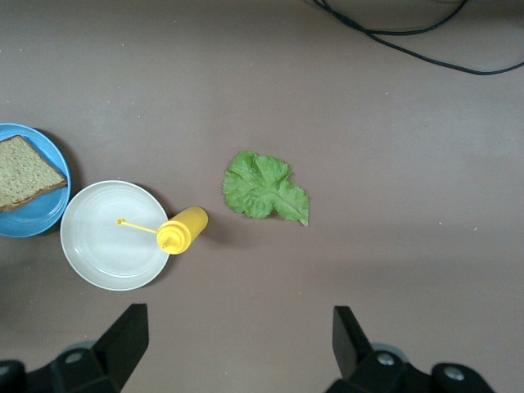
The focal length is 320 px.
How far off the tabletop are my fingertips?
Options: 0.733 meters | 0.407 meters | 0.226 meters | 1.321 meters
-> 0.407 meters
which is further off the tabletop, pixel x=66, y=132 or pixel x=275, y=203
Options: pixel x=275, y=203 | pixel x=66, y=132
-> pixel x=275, y=203
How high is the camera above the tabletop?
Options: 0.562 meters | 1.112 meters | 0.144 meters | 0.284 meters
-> 0.562 meters
